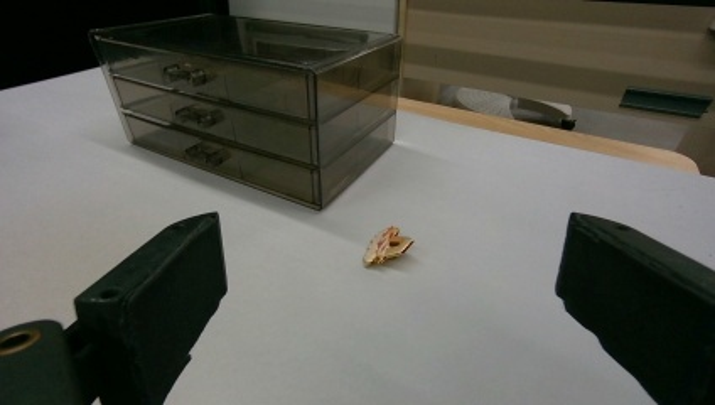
From where the picture was taken, point x=456, y=184 is about 309 millimetres away.
Point x=220, y=360 and point x=181, y=252 are 129 millimetres apart.
Between point x=108, y=127 and point x=562, y=225, the more distant from the lens is point x=108, y=127.
Going straight from point x=108, y=127 to point x=562, y=225 covers 455 millimetres.
Seen from the camera, point x=695, y=41 lies at a depth of 1049 millimetres.
Point x=695, y=41 and point x=162, y=346 sit about 1490 millimetres from each other.
In this image, point x=220, y=360 is behind point x=162, y=346 by roughly 112 millimetres.
As far as I can tell, point x=181, y=252 is 72 millimetres from the camera.
